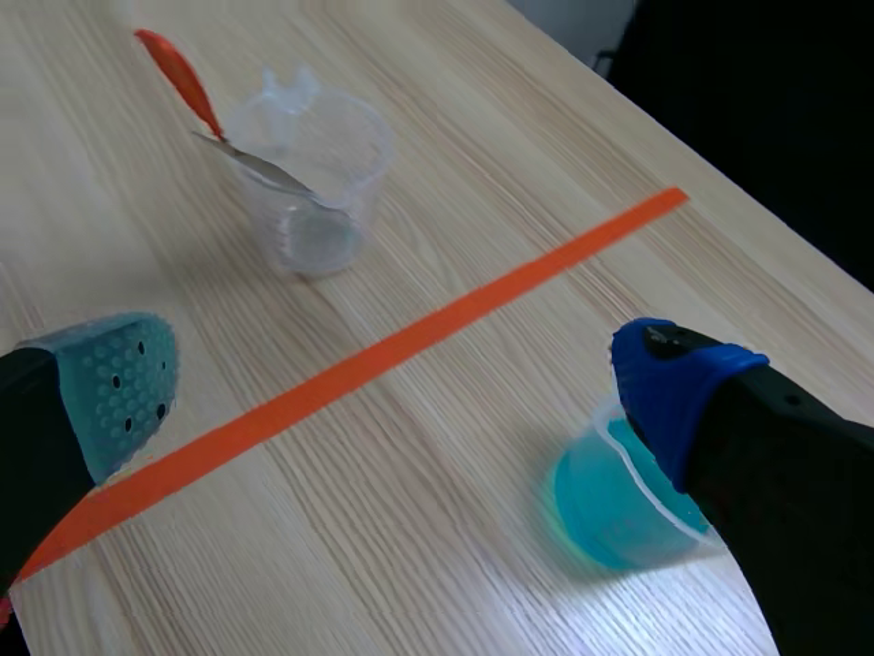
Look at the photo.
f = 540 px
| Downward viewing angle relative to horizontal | 56 degrees |
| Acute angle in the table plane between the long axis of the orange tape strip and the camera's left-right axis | 37 degrees |
